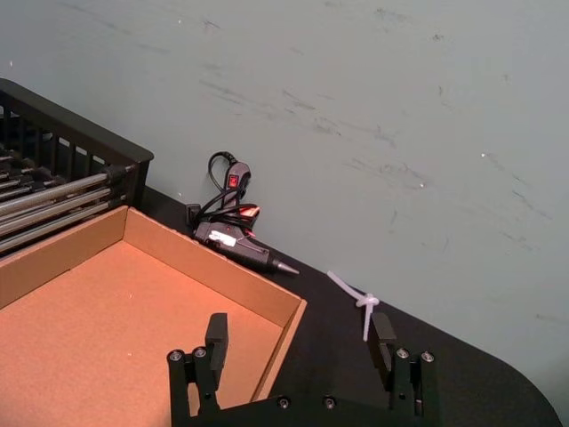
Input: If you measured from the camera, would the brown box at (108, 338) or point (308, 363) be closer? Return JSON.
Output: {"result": "brown box at (108, 338)"}
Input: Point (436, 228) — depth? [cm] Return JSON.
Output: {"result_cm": 37.2}
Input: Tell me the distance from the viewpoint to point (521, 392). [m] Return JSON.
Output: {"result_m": 0.371}
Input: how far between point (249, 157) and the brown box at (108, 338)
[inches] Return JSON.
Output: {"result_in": 9.4}
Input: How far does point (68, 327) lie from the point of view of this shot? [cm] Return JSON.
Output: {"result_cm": 25.5}
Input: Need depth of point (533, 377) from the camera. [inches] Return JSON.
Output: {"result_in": 15.7}
